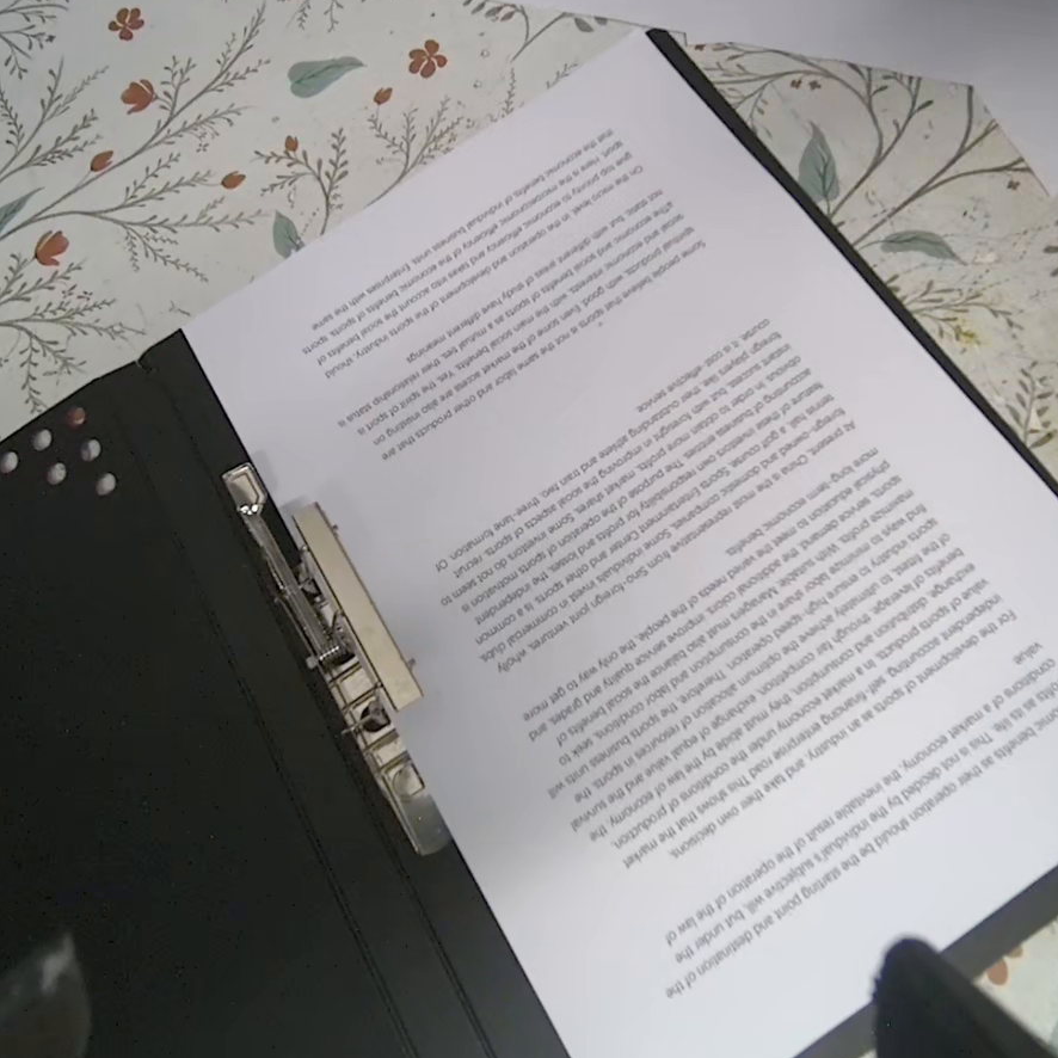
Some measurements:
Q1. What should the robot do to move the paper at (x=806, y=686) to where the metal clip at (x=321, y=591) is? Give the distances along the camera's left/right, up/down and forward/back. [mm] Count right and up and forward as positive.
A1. -154, +25, +26

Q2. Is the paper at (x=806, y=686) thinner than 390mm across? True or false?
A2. True

